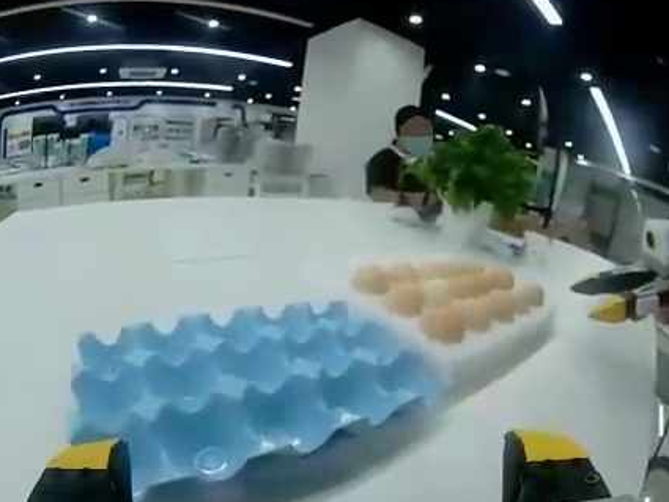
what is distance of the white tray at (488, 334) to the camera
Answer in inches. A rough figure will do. Its depth is about 12 in.
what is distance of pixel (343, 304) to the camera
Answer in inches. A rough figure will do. Its depth is about 12 in.
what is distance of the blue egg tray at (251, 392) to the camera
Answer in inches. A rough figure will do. Its depth is about 7 in.
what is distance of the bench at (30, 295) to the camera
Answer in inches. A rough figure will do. Its depth is about 11 in.
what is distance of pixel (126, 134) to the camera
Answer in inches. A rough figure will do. Its depth is about 185 in.
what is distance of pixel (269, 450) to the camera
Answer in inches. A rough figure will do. Its depth is about 5 in.
